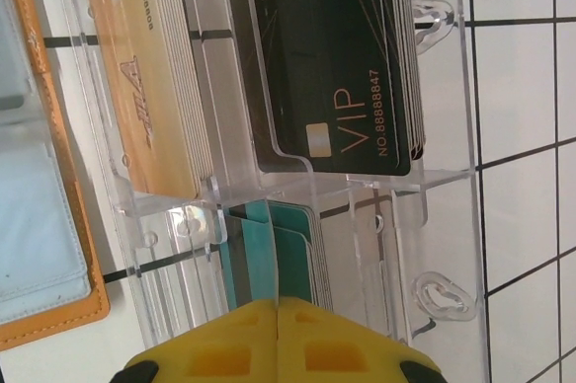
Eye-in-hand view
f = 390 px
Sideways, where's the teal cards @ x=293, y=252 compared to the fingertips, in centimeters? Tell me briefly. Around 0.6 cm right.
How far ahead, along the approach direction, is the teal cards @ x=293, y=252 from the gripper fingers, in centimeters? Tell me briefly. 3.3 cm forward.
